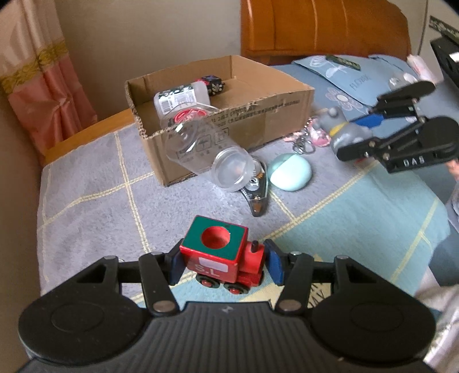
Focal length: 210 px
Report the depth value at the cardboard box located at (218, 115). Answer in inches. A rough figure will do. 9
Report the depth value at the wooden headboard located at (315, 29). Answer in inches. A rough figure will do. 29
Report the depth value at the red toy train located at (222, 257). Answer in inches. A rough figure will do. 4
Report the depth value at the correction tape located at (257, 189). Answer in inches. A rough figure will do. 10
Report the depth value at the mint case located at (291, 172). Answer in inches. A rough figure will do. 10
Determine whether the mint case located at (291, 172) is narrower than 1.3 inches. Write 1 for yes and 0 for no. 0
